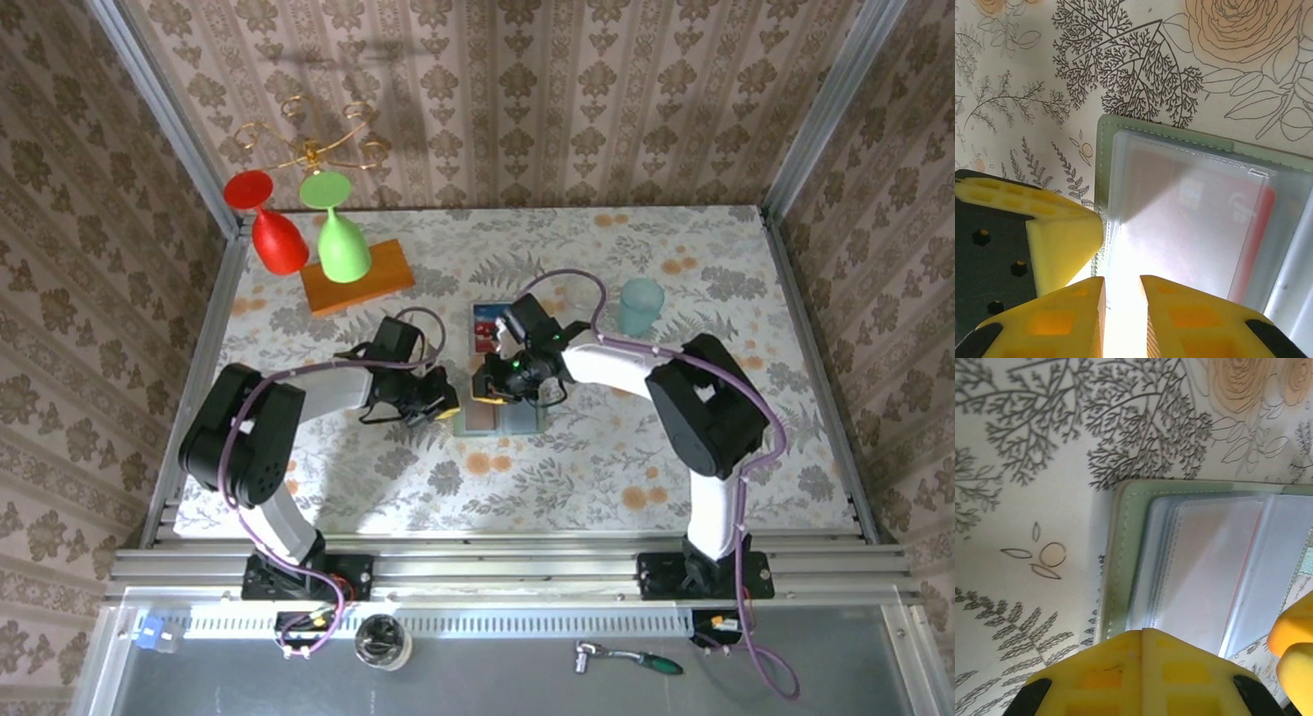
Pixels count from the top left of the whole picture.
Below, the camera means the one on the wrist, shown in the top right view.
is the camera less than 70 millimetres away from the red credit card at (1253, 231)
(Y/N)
N
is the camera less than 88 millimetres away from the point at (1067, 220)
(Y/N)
N
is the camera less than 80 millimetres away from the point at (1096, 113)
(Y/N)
N
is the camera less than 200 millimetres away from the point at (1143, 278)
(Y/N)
Y
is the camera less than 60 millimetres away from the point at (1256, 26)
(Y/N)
N
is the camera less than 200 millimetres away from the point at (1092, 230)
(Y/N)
Y
